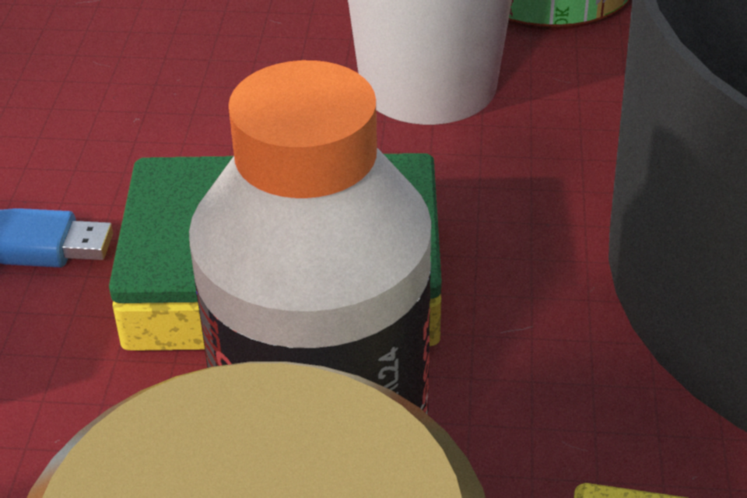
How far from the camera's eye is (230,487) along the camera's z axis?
18.3 centimetres

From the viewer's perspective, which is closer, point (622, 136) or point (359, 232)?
point (359, 232)

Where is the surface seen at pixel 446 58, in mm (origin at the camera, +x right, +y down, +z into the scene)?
(23, -61, 426)

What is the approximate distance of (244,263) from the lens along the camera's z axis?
27.5cm

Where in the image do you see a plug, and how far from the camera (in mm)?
(50, 237), 391 mm

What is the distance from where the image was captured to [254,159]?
0.873 ft

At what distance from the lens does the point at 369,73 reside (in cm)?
44.4

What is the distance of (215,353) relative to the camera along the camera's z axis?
29.8cm

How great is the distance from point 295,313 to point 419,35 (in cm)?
16.9

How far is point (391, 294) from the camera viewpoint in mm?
280

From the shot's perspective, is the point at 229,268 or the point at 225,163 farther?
the point at 225,163

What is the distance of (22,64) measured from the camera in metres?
0.477

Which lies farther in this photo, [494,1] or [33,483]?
[494,1]

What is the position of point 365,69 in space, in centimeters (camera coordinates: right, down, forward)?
(-0.3, -6.0, 44.5)

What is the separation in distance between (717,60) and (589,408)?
13.4cm

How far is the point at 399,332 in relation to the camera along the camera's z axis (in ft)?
0.950

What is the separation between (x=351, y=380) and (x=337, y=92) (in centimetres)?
9.2

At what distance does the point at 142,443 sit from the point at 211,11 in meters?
0.335
